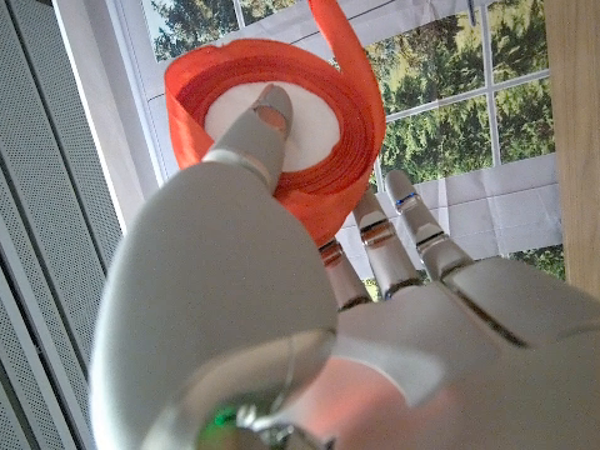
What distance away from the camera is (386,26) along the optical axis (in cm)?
46.2

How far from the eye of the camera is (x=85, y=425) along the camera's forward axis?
3.605ft

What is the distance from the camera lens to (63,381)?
3.561ft

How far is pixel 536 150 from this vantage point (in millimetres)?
437

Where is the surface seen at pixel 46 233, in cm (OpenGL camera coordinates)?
(-95.9, -3.0, -113.6)

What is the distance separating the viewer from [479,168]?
0.465 metres

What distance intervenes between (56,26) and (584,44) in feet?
5.795

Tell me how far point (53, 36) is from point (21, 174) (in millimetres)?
575

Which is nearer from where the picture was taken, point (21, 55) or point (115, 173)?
point (115, 173)

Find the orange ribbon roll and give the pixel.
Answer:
[316,130]

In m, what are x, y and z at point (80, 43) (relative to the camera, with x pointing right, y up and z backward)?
(-0.469, 0.359, -0.646)

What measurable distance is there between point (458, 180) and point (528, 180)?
0.112 meters

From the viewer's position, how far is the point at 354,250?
546mm

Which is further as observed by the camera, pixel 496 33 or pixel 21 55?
pixel 21 55

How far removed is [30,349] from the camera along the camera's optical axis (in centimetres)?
101.7

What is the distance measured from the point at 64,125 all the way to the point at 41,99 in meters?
0.105

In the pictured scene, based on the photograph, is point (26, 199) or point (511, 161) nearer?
point (511, 161)

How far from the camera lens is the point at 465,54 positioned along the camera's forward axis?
0.439 metres
